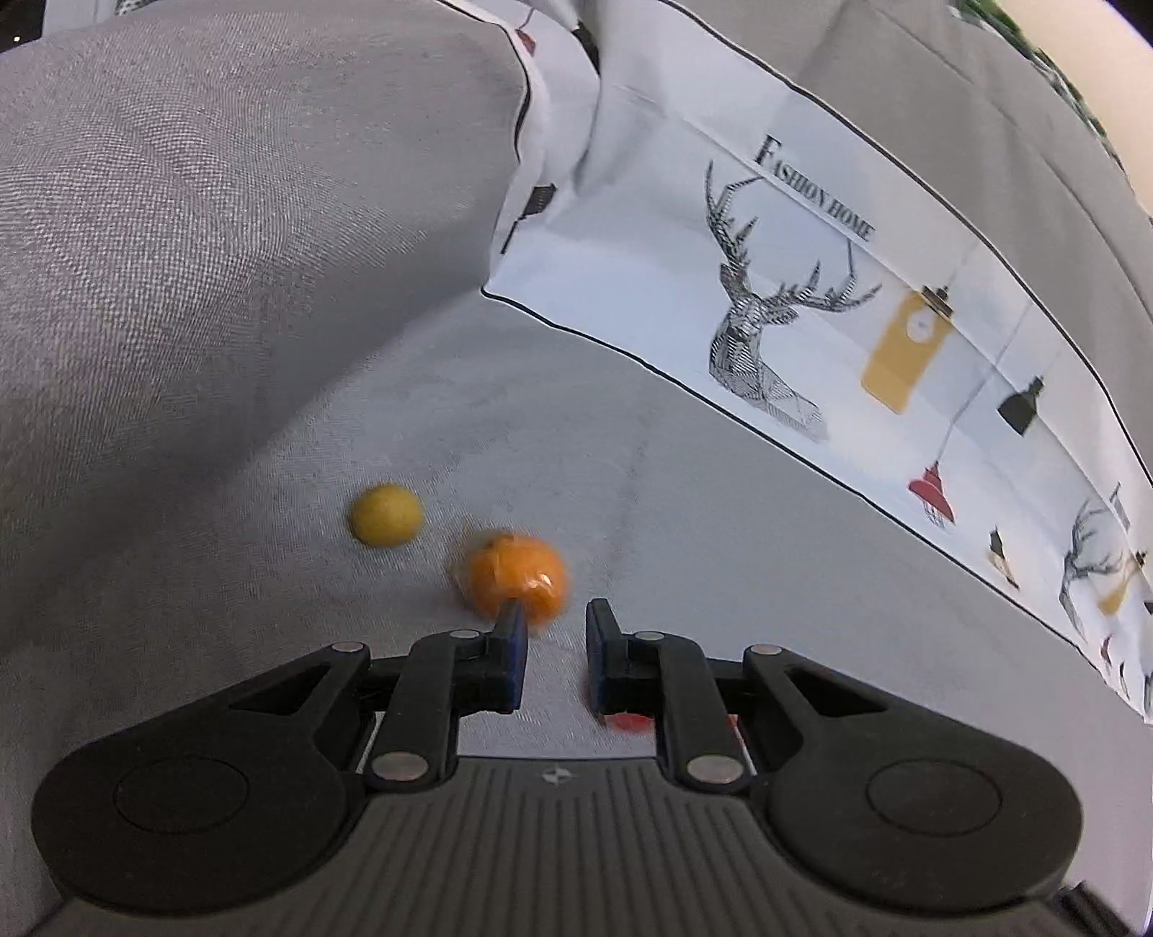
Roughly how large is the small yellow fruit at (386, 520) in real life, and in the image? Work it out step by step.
True size ≈ 2.6 cm
Edge pixels: (386, 484), (386, 546)
Size in the image = 546 − 484 = 62 px
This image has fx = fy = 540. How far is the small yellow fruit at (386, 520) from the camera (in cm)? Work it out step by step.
Depth = focal length × true size ÷ size in the image = 540 × 2.6 ÷ 62 = 22.6 cm
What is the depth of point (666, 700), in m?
0.078
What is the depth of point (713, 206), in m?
0.379
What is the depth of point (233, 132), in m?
0.099
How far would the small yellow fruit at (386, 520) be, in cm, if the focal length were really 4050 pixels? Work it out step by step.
Depth = focal length × true size ÷ size in the image = 4050 × 2.6 ÷ 62 = 169.8 cm
